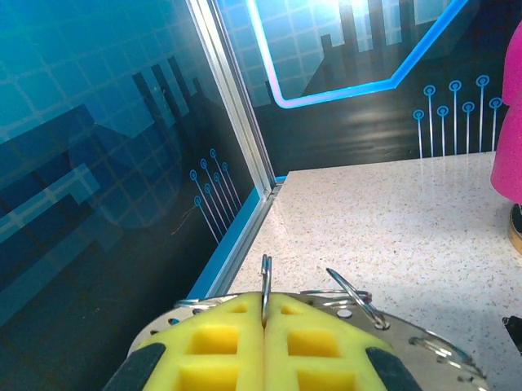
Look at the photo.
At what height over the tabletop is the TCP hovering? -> About 0.250 m
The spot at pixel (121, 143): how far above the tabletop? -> About 0.237 m
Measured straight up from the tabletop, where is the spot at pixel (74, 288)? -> About 0.143 m
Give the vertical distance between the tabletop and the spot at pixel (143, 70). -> About 0.301 m
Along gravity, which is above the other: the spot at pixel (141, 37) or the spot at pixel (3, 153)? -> The spot at pixel (141, 37)
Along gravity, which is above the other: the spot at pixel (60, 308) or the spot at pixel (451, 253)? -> The spot at pixel (60, 308)
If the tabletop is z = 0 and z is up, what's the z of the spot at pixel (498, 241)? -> About 0.000 m
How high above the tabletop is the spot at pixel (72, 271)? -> About 0.158 m
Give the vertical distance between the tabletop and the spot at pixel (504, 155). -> About 0.174 m
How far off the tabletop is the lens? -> About 0.324 m
